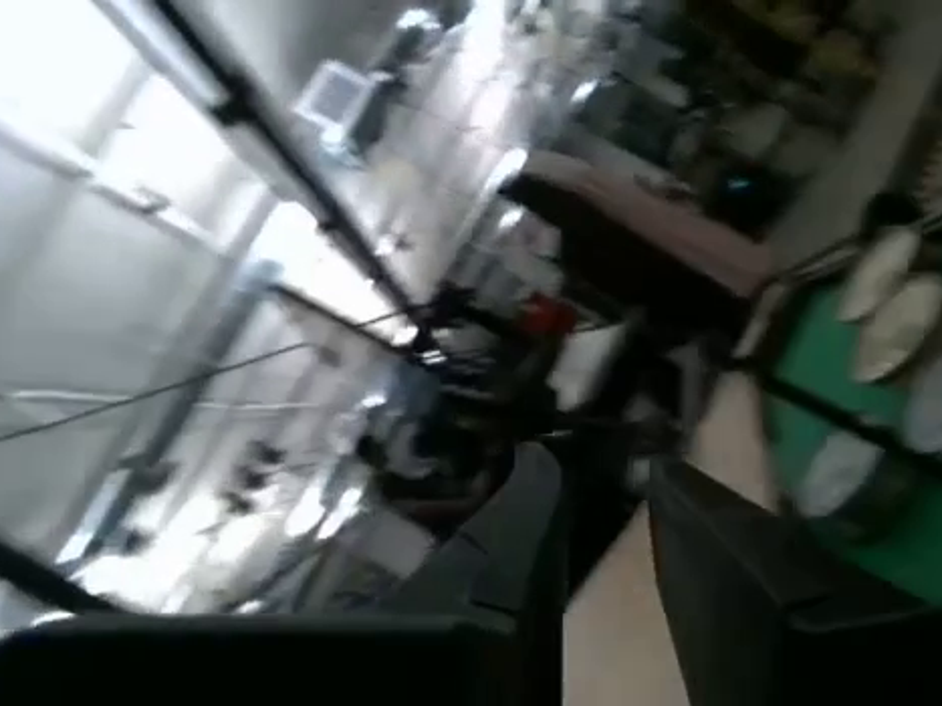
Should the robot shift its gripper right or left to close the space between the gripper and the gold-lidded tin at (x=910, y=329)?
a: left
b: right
b
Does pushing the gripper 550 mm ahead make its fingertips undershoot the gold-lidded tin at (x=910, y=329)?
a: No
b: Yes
a
